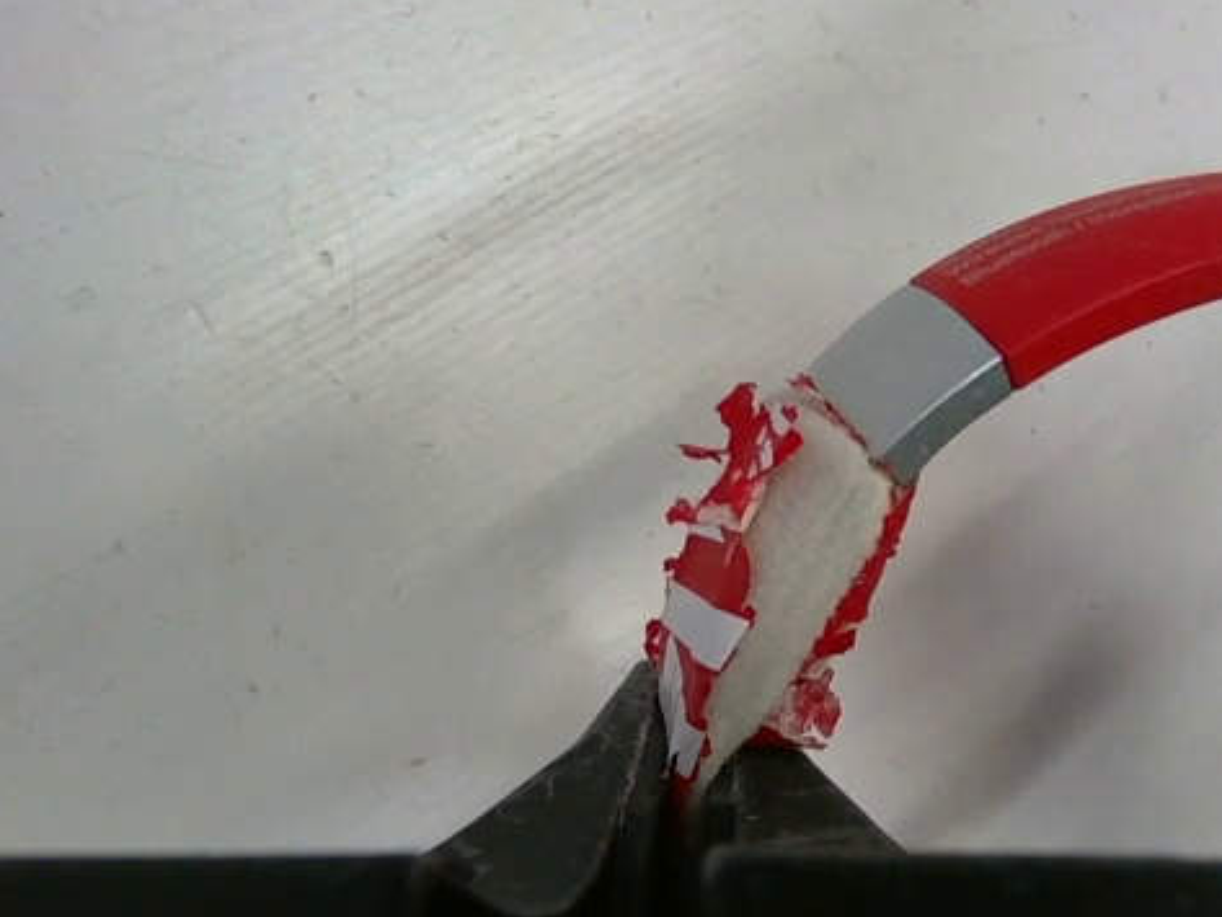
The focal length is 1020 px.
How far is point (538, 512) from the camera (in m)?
0.21
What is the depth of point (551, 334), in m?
0.20
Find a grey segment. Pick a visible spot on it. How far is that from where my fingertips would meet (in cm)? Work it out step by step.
Where the fingertips would meet: at (706, 692), depth ≈ 14.9 cm
Grey segment: at (908, 373), depth ≈ 9.4 cm
Forward = object depth − fingertip depth = 9.4 − 14.9 = -5.5 cm
Right of the fingertips ≈ 2.1 cm
Down from the fingertips ≈ -3.6 cm
Straight-line distance = √(forward² + right² + down²) = √((-5.5)² + 2.1² + (-3.6)²) = 6.9 cm
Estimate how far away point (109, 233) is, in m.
0.17
